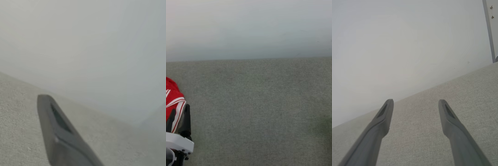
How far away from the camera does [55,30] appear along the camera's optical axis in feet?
1.915

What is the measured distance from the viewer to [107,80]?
2.440 ft

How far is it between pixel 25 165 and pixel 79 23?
414 millimetres

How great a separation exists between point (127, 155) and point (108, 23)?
34.2cm

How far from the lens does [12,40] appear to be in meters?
0.554

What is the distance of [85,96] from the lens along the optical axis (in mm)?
758

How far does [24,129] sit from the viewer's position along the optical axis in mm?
301

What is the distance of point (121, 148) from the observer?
1.327 feet

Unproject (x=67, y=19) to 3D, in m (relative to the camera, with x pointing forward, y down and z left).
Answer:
(0.579, -0.154, 0.033)

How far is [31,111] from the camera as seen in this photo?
0.338 m

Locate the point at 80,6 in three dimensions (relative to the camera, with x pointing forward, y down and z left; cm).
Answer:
(57.1, -18.0, 0.2)

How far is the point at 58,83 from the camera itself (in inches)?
27.32

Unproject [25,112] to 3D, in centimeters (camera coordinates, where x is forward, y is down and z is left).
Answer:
(33.1, 4.2, 7.7)

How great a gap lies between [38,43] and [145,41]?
0.940 feet

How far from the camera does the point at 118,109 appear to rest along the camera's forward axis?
837 mm

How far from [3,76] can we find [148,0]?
0.422 metres
